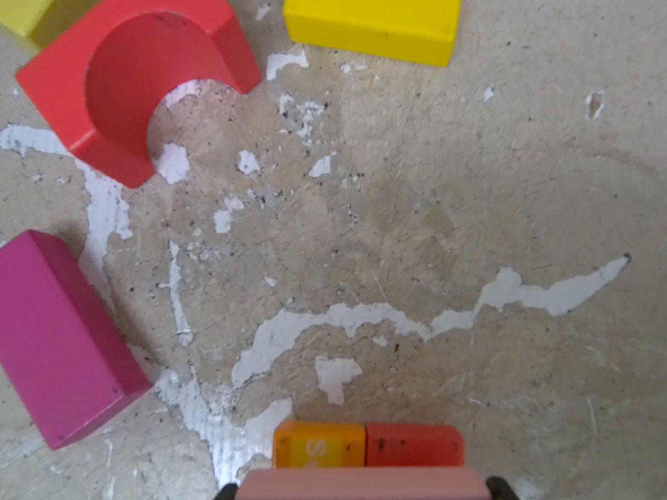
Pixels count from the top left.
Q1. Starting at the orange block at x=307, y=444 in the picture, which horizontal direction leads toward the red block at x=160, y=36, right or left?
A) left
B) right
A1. A)

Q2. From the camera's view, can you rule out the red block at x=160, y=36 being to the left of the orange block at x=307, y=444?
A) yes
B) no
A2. B)

